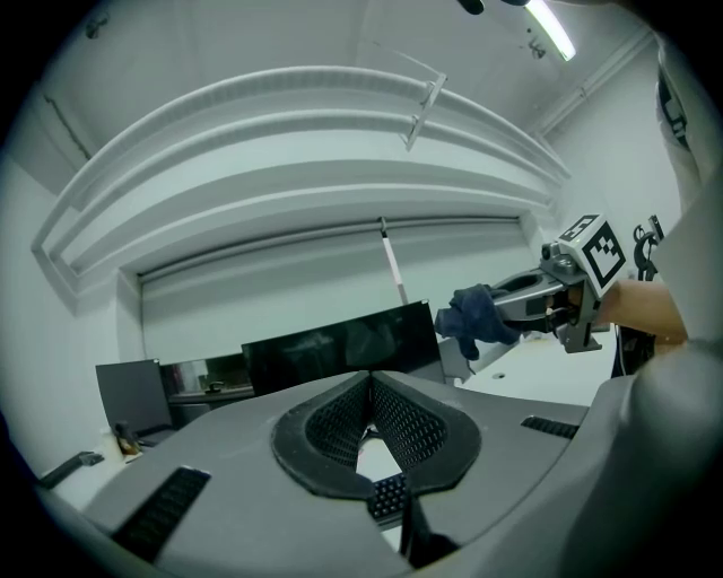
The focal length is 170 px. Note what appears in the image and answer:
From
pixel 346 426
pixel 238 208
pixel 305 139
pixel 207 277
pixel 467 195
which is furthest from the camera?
pixel 467 195

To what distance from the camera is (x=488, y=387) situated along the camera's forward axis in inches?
23.35

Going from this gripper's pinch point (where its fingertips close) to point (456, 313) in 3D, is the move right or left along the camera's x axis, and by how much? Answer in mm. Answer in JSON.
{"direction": "right", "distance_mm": 113}

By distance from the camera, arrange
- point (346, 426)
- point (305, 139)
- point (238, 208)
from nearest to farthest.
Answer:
point (346, 426)
point (305, 139)
point (238, 208)

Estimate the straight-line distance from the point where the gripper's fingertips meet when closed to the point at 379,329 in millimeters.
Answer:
428

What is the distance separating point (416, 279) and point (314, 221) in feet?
2.359

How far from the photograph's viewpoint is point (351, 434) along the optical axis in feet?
0.277

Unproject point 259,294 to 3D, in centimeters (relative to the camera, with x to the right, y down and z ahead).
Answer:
(-59.1, 2.7, 86.1)

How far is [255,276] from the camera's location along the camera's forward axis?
0.877m

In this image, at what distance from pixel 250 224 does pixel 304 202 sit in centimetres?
30.6

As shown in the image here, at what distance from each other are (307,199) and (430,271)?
34.60 inches

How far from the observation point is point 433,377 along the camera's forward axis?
0.540 meters

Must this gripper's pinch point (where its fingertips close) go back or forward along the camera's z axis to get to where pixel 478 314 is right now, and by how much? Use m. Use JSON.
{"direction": "forward", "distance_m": 0.075}

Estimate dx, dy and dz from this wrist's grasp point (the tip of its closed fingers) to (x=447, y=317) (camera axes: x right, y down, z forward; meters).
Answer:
(0.102, -0.015, 0.103)

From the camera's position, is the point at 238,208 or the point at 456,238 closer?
the point at 238,208

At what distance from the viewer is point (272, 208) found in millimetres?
756

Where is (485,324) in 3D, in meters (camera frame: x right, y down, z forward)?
(0.146, 0.043, 0.181)

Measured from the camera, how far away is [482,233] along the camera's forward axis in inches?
52.02

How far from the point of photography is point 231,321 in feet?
2.609

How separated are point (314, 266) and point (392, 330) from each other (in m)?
0.626

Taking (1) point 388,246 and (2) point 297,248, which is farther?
(1) point 388,246

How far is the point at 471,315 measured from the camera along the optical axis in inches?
7.48

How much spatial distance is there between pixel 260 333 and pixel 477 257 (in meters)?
1.614

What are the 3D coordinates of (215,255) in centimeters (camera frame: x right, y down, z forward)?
(-89.0, -19.9, 81.1)

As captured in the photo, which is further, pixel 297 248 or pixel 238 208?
pixel 297 248

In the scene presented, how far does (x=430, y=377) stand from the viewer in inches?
21.20

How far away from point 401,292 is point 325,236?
581 mm
